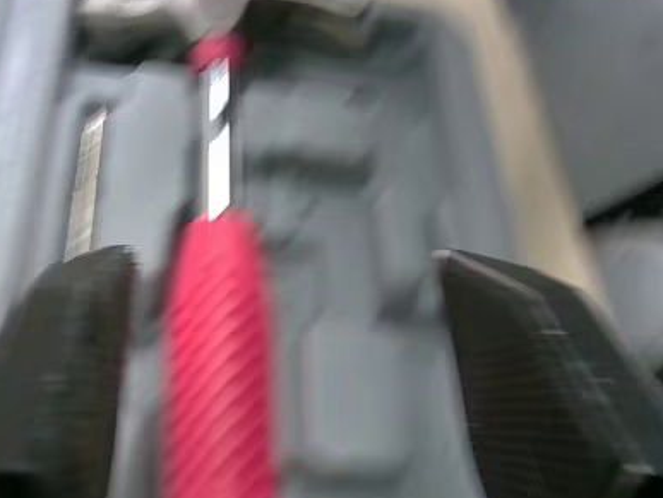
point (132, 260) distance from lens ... 104 mm
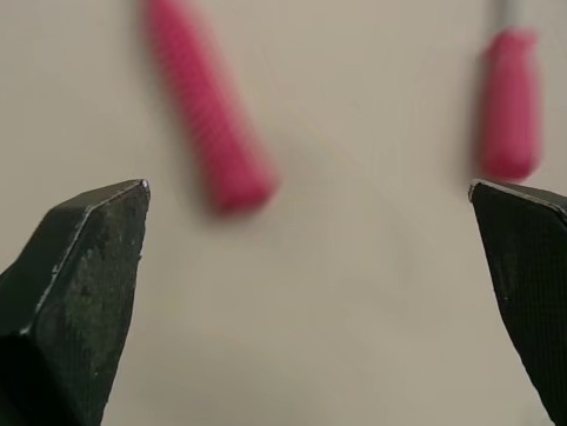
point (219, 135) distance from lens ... 182 mm
